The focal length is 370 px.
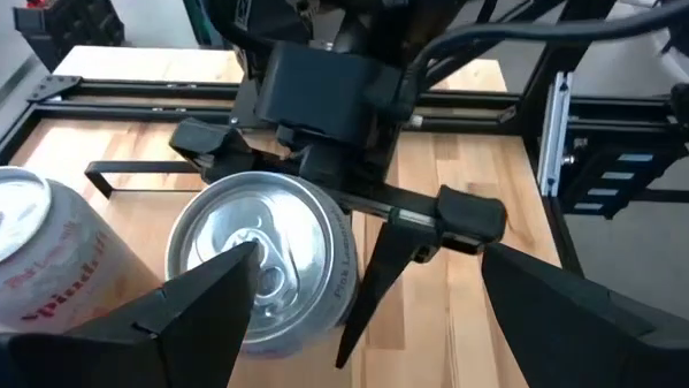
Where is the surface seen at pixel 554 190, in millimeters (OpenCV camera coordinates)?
(273, -4, 482)

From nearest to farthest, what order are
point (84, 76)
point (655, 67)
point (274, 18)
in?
point (274, 18) → point (84, 76) → point (655, 67)

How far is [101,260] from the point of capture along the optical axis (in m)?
0.173

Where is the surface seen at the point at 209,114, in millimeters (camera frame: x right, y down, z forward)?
(-201, -118, 553)

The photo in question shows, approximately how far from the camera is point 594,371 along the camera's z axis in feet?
0.217

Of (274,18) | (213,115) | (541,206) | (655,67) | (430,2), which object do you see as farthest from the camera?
(655,67)

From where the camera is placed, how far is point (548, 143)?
0.475 meters

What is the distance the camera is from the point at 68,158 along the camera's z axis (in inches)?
20.48

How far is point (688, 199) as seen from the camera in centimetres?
152.1

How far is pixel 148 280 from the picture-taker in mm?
223

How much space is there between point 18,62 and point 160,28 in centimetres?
78.8

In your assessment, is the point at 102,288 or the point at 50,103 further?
the point at 50,103

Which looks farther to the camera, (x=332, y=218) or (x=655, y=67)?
(x=655, y=67)

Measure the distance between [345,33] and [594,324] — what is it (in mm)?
177

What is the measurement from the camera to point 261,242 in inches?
5.32

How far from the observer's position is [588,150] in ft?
1.841

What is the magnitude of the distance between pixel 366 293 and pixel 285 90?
10.1 centimetres

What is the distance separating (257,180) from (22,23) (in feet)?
7.147

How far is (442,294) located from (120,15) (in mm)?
2762

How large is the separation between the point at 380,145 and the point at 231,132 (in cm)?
8.3

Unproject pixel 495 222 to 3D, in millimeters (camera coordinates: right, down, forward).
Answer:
(69, 13, 170)

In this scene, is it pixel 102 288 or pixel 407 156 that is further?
pixel 407 156

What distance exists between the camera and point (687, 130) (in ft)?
1.729
